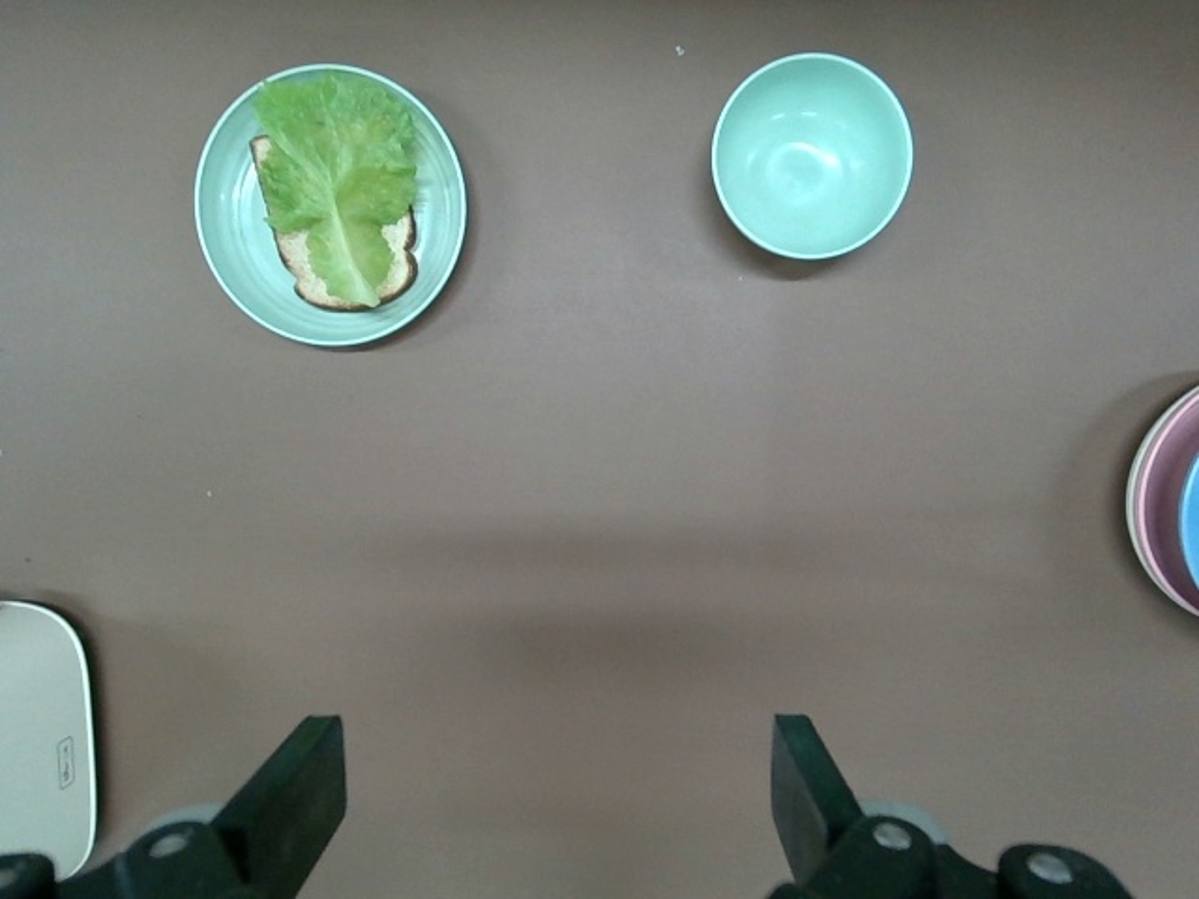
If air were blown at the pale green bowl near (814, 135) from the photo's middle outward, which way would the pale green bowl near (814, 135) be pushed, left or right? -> Right
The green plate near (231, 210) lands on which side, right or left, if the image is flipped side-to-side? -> Right
